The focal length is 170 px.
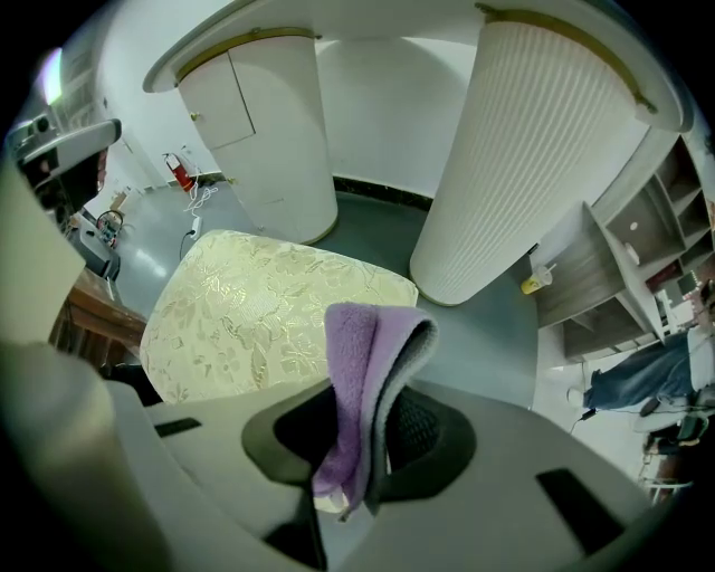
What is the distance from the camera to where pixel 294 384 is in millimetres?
117

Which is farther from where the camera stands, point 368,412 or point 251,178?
point 251,178

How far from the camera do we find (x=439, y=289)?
515mm

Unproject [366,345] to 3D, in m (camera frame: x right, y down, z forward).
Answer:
(0.004, 0.029, 0.083)

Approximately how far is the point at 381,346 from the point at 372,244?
0.693 m

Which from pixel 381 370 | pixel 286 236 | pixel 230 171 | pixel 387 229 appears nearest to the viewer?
pixel 381 370

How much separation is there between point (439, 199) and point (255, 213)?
0.604m

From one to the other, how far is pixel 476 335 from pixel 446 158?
71.7 cm

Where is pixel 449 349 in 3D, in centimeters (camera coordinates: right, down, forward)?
(30.9, 21.1, 52.2)

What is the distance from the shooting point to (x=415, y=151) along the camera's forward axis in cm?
57.7

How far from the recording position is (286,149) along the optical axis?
36.4cm

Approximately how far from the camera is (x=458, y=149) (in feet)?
0.794

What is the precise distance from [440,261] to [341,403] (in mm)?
447

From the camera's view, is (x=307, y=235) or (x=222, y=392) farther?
(x=307, y=235)

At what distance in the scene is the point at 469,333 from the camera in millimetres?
540

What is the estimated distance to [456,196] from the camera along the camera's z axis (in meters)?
0.295

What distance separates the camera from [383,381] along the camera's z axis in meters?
0.075

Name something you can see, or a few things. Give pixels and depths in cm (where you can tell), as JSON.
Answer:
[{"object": "curved white counter", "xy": [269, 124]}, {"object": "seat", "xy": [247, 325], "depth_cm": 13.5}, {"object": "cloth", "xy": [363, 359], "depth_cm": 8.1}, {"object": "white ribbed column", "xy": [536, 158]}]
